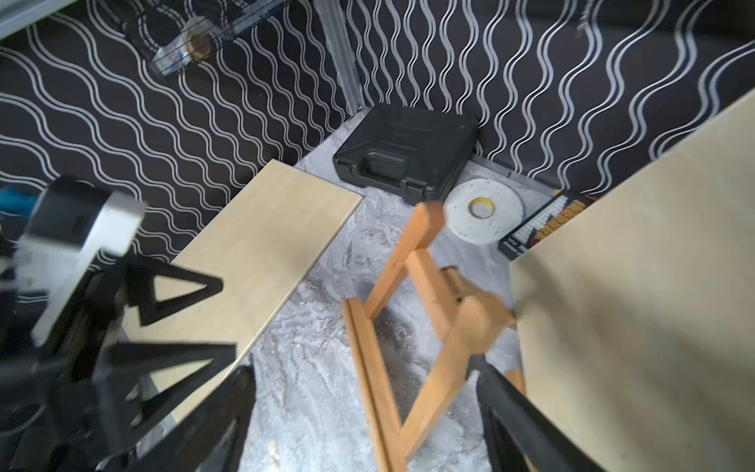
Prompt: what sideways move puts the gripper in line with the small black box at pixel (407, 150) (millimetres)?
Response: right: 73 millimetres

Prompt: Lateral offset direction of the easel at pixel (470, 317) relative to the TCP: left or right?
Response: right

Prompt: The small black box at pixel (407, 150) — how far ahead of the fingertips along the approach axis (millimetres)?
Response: approximately 431 millimetres

